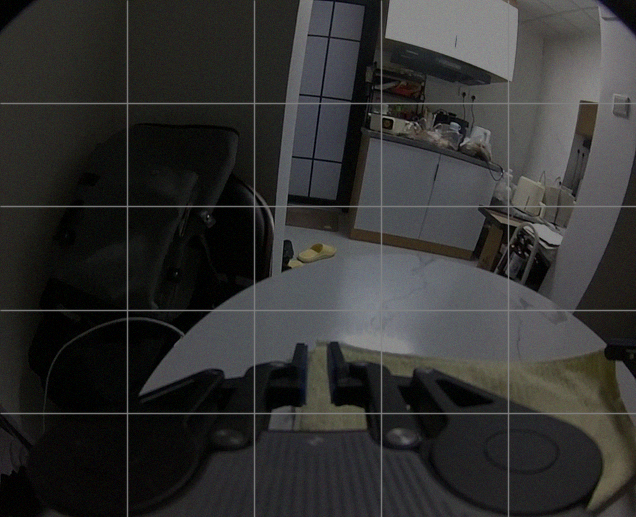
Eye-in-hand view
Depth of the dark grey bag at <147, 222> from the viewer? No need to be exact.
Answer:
Roughly 45 centimetres.
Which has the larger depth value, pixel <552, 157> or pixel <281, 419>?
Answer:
Pixel <552, 157>.
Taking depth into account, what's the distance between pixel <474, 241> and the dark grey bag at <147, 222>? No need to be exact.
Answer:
Roughly 216 centimetres.
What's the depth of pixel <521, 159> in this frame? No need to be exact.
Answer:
Roughly 201 centimetres.
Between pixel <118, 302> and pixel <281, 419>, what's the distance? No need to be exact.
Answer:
Roughly 41 centimetres.
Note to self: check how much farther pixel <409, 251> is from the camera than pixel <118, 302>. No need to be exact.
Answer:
Roughly 162 centimetres.
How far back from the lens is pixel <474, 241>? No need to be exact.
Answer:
Roughly 199 centimetres.
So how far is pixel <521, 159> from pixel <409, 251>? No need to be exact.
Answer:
Roughly 148 centimetres.
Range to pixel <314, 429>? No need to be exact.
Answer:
Roughly 16 centimetres.
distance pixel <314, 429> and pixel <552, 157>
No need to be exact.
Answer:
Roughly 267 centimetres.
